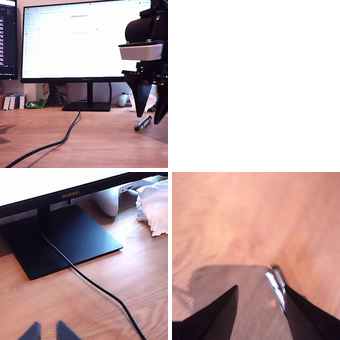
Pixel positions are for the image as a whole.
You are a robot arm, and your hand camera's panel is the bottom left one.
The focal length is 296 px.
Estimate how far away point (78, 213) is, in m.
0.641
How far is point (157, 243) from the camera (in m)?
0.552
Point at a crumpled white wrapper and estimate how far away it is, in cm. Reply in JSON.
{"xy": [163, 207], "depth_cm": 57.4}
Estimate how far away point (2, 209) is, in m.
0.449
